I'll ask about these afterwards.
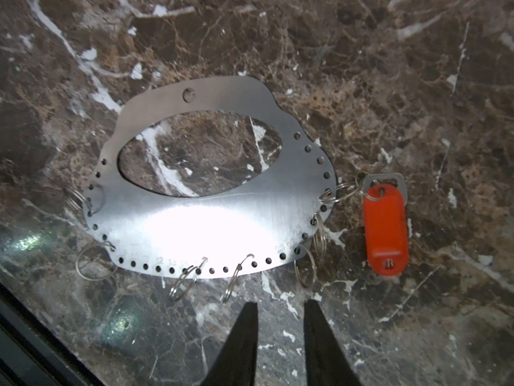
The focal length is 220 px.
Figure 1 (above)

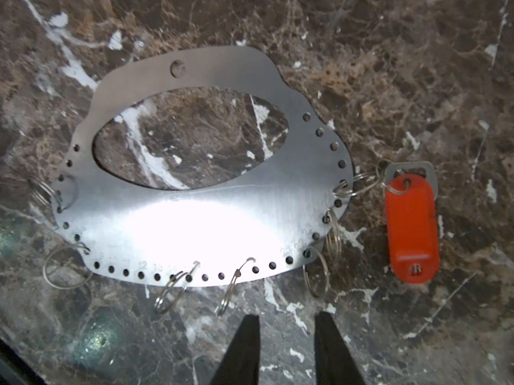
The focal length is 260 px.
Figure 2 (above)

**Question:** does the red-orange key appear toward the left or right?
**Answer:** right

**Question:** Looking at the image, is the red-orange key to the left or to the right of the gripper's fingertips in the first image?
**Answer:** right

